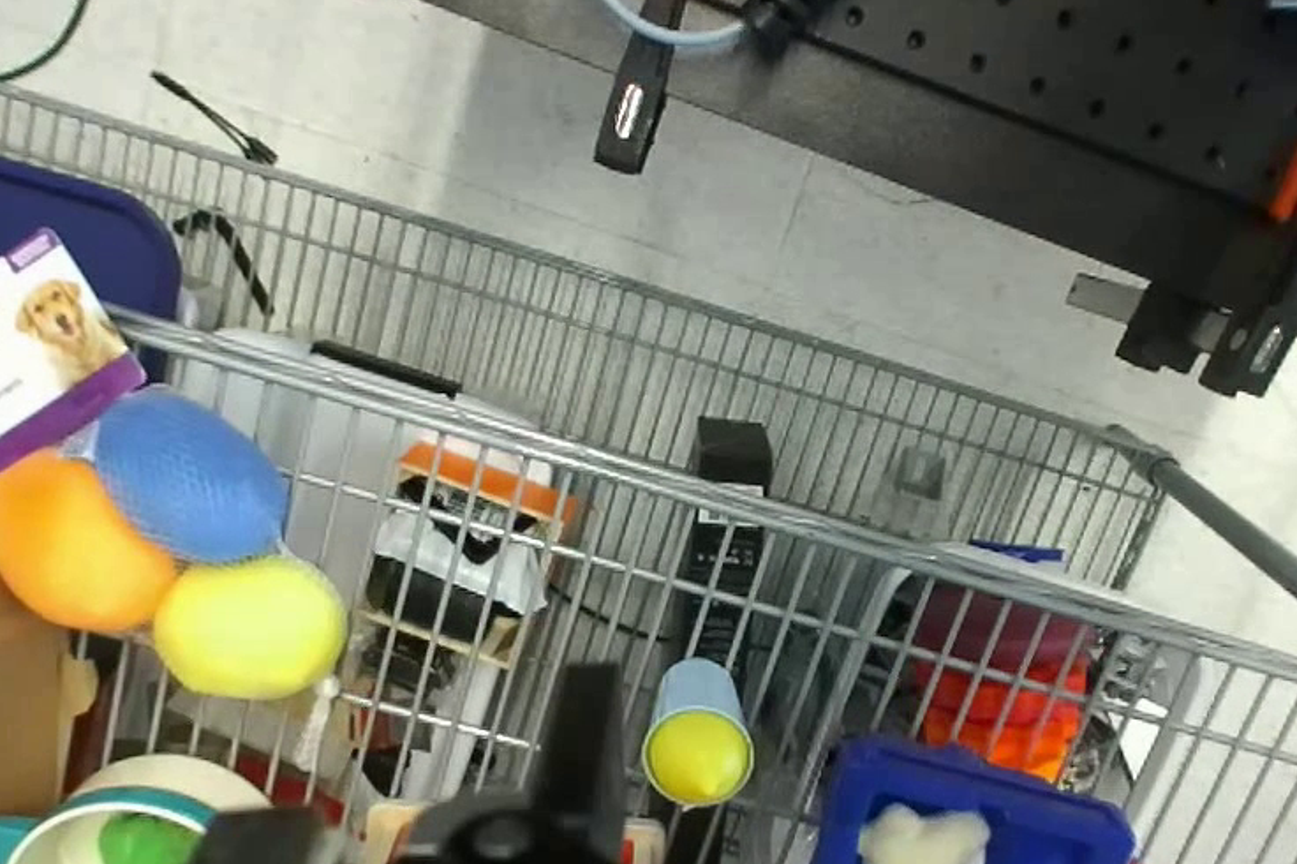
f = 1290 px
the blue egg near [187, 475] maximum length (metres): 0.088
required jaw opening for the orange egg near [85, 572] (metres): 0.058
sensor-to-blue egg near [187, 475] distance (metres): 0.534
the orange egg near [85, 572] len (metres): 0.084
